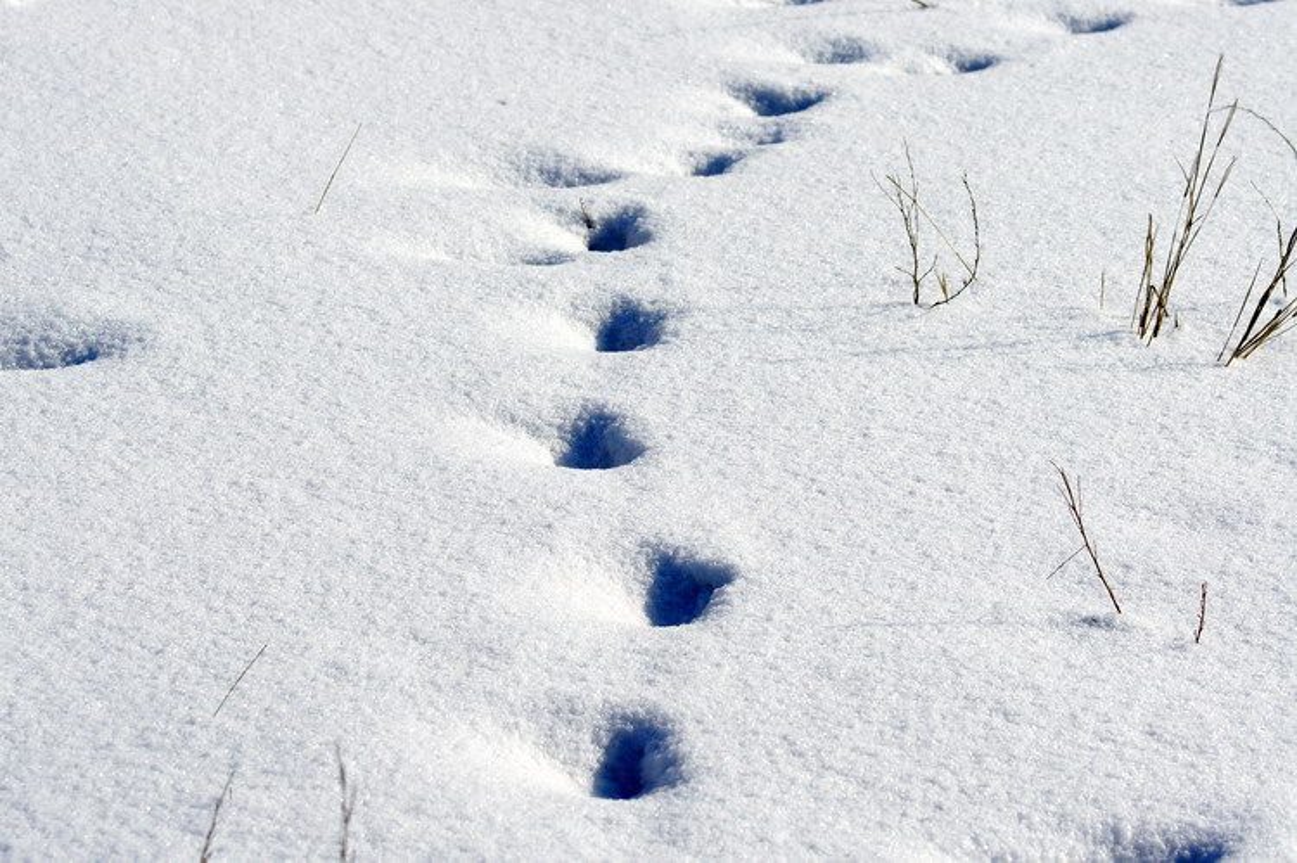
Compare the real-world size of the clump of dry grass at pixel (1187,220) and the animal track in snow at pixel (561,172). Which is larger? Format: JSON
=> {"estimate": "clump of dry grass"}
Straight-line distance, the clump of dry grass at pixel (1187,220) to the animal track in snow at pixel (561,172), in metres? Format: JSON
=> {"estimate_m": 0.65}
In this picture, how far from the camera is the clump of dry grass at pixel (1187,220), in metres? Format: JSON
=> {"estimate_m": 2.07}
